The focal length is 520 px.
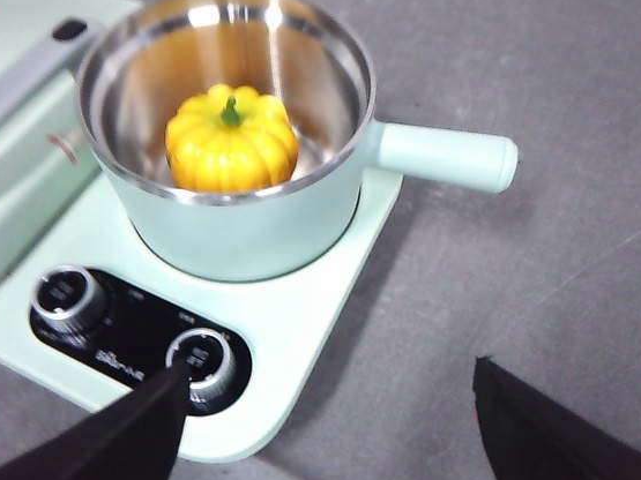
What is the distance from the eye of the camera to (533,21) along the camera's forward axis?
0.547 metres

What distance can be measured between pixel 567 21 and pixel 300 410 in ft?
1.593

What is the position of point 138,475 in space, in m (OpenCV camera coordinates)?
(-0.034, 0.044, 0.096)

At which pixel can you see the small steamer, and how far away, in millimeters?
(246, 224), 262 millimeters

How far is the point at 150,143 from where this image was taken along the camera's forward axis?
1.079ft

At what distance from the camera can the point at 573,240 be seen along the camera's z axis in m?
0.402

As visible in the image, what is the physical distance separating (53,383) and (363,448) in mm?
179

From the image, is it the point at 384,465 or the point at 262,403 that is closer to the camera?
the point at 262,403

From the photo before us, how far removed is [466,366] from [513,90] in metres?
0.281

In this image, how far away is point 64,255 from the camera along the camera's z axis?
321 mm

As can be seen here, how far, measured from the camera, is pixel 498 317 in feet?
1.199

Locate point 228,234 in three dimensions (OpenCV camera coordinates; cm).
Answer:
(-4.8, -0.3, 26.9)

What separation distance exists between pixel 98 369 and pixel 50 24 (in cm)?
25.8

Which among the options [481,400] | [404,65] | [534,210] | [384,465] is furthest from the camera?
[404,65]

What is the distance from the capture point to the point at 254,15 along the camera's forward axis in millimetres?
323

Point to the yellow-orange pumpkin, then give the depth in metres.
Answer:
[231, 139], 0.305 metres

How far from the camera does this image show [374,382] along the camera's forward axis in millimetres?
338

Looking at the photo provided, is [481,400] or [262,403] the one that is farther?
[262,403]

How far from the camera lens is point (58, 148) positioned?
0.324 metres
